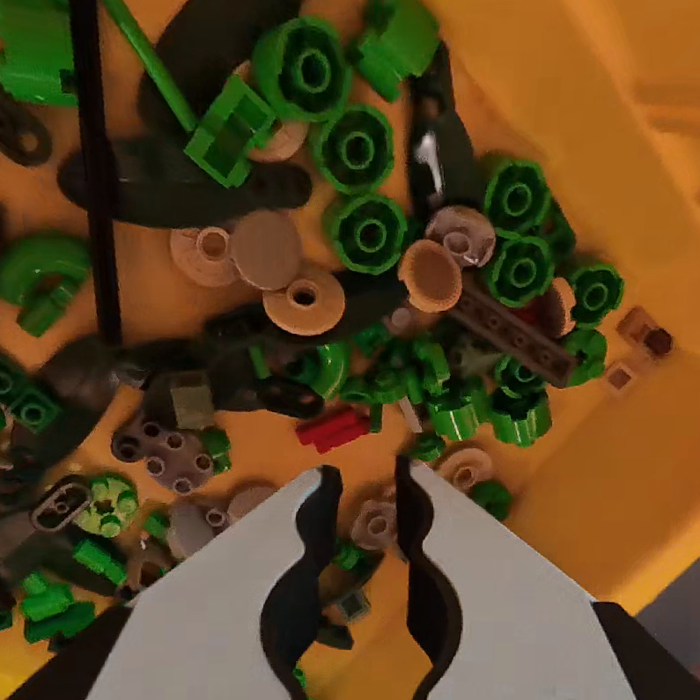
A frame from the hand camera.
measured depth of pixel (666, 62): 11.1 centimeters
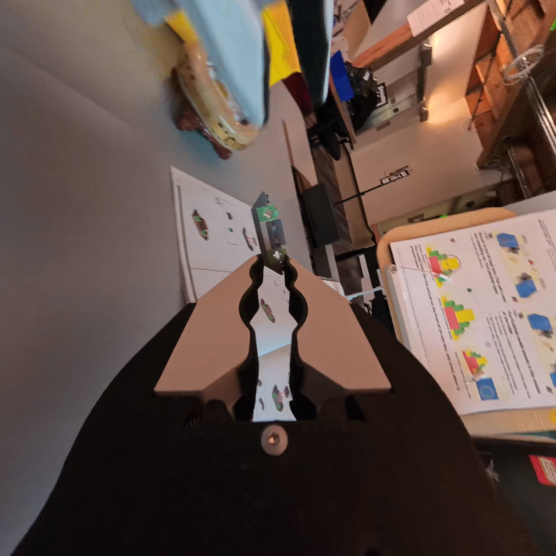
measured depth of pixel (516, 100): 374.1 centimeters
